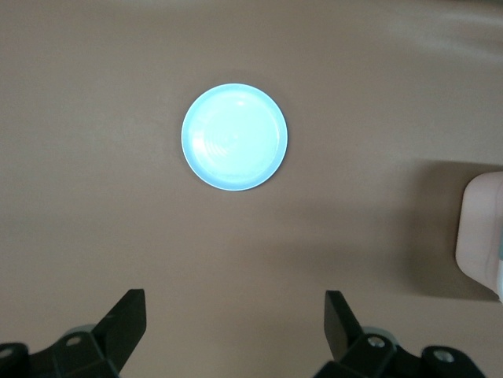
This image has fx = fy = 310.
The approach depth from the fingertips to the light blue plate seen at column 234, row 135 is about 39 cm.
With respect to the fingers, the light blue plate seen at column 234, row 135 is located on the left.
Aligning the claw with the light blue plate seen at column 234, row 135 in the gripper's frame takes 2 cm left and 13 cm up.
